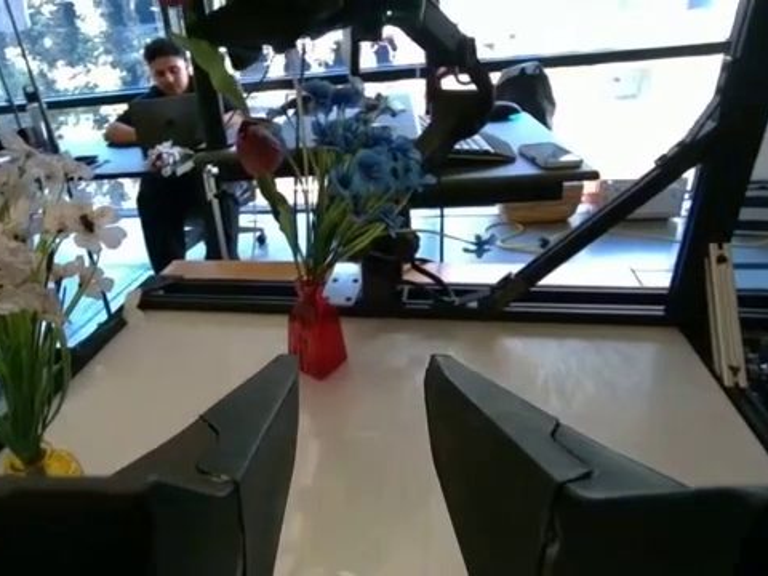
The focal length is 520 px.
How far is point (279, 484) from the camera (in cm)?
8.8
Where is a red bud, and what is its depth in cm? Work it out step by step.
Position in the image: (258, 144)
Edge pixels: (260, 120), (260, 176)
Span in the image = 176 − 120 = 56 px
Physical span ≈ 4.3 cm
Depth = focal length × physical span ÷ span in the image = 520 × 4.3 ÷ 56 = 39.9 cm
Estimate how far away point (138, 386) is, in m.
0.60
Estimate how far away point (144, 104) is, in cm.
224.1
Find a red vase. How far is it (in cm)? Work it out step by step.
Position in the image: (316, 338)
Edge pixels: (288, 331), (341, 331)
Span in the image = 341 − 288 = 53 px
Physical span ≈ 5.9 cm
Depth = focal length × physical span ÷ span in the image = 520 × 5.9 ÷ 53 = 57.9 cm
